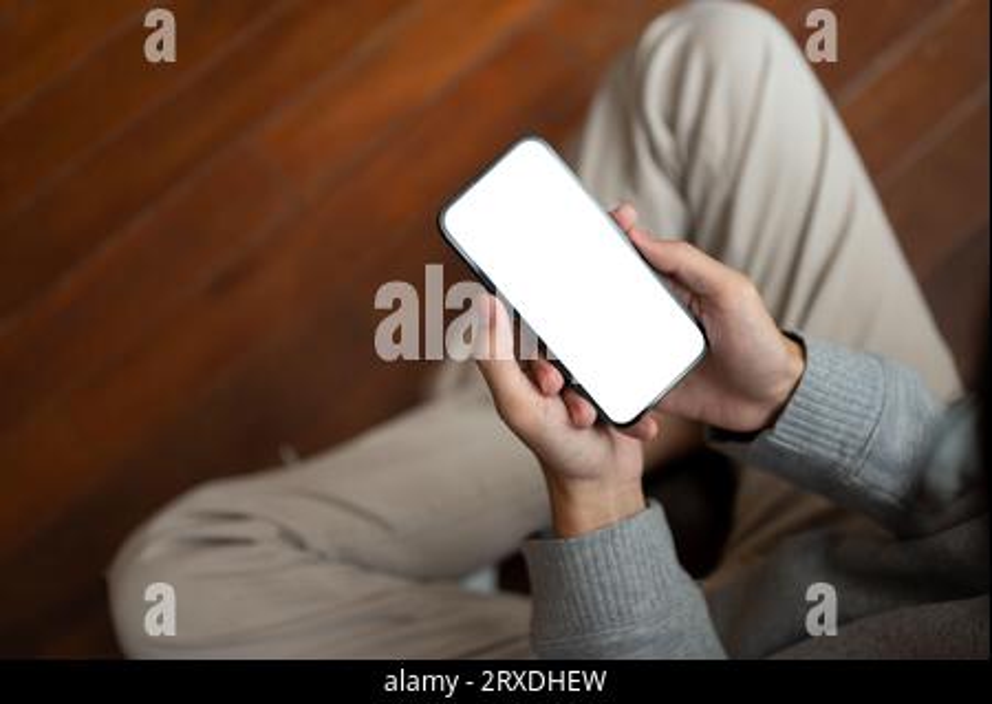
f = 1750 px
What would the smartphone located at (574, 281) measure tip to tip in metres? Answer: 0.142
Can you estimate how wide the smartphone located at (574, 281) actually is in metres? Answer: 0.065
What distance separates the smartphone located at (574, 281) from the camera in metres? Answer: 0.869
